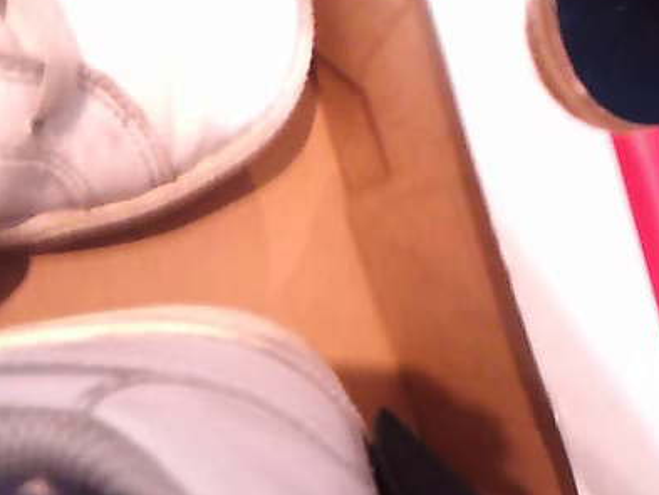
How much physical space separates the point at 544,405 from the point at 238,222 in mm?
98

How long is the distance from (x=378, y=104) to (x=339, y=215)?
43mm

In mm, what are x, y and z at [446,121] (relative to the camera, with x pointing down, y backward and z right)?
(-28, -168, 26)

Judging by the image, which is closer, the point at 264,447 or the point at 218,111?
the point at 264,447

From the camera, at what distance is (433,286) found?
19.4cm

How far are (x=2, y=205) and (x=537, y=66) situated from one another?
110 mm

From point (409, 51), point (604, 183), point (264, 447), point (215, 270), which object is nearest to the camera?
point (264, 447)

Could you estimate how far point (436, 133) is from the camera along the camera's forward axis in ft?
0.568

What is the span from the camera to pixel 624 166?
0.131m

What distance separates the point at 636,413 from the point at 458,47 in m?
0.079

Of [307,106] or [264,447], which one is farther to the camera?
[307,106]

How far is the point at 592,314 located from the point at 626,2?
0.058 m

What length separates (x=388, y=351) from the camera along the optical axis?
0.225 m

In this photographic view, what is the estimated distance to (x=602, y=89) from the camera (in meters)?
0.137

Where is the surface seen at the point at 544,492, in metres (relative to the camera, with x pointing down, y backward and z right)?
(0.056, -0.173, 0.049)

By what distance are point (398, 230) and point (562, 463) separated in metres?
0.072

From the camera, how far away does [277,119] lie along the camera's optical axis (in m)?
0.184

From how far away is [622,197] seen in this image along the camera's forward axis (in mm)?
132

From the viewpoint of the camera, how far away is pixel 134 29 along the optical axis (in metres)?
0.165

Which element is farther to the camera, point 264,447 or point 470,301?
point 470,301

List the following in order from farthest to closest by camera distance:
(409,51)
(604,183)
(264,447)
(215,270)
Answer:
1. (215,270)
2. (409,51)
3. (604,183)
4. (264,447)

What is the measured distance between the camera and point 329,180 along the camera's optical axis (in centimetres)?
22.6

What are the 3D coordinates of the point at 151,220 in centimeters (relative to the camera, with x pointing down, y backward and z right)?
(-0.7, -20.0, -4.7)
